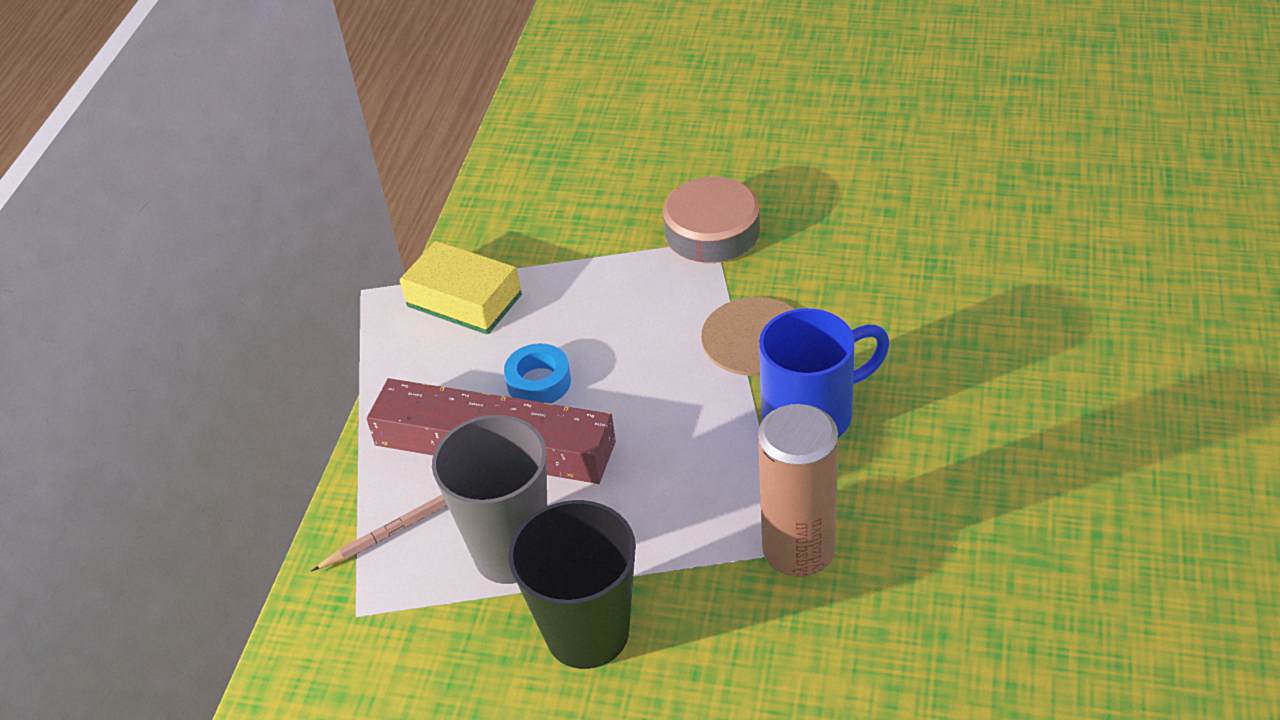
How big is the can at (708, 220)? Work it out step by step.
True size ≈ 8.3 cm
Edge pixels: (664, 220), (759, 220)
Size in the image = 759 − 664 = 95 px
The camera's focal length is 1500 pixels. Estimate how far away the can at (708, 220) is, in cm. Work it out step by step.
Distance from the camera = focal length × true size / size in the image = 1500 × 8.3 / 95 = 131.1 cm
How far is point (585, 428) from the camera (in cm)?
115.3
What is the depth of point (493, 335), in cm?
128.1
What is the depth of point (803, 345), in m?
1.185
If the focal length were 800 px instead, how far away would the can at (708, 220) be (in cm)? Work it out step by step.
Distance from the camera = focal length × true size / size in the image = 800 × 8.3 / 95 = 69.9 cm
